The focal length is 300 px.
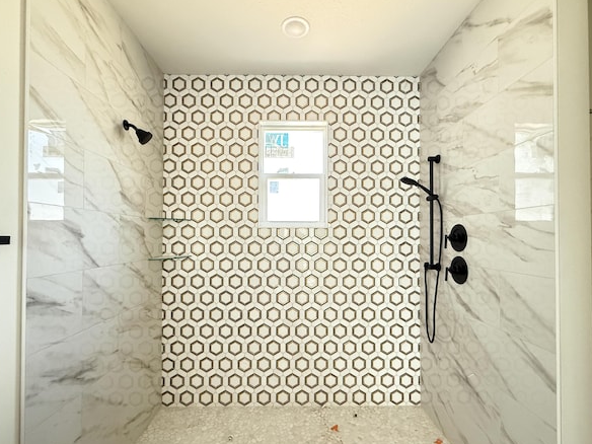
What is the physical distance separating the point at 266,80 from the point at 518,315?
206cm

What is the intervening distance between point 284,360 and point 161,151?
5.66 ft

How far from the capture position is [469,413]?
1.56m

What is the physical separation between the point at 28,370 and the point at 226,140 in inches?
65.7

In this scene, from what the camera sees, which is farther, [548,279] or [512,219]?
[512,219]

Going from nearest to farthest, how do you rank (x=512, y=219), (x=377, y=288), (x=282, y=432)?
(x=512, y=219) < (x=282, y=432) < (x=377, y=288)

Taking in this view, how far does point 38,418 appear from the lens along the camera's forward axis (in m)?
1.04

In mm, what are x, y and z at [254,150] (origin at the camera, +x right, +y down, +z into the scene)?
(-299, -515, 2200)

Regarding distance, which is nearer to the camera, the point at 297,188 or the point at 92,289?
the point at 92,289

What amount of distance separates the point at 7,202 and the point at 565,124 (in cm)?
188

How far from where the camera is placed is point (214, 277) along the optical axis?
215 centimetres

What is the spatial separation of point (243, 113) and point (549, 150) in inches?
70.3

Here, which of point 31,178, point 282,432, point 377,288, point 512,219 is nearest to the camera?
point 31,178

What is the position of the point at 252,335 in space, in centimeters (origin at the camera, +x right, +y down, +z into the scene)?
(-31, 81, 214)

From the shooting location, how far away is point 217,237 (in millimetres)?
2165

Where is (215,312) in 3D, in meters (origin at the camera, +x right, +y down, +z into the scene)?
(-0.58, 0.65, 2.14)

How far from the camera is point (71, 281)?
48.6 inches

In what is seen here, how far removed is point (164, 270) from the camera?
2132mm

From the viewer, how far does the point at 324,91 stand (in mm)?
2241

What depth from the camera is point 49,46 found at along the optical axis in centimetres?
113

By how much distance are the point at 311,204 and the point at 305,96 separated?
30.9 inches

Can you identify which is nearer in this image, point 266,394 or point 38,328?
point 38,328

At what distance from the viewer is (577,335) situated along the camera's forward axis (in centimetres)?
104
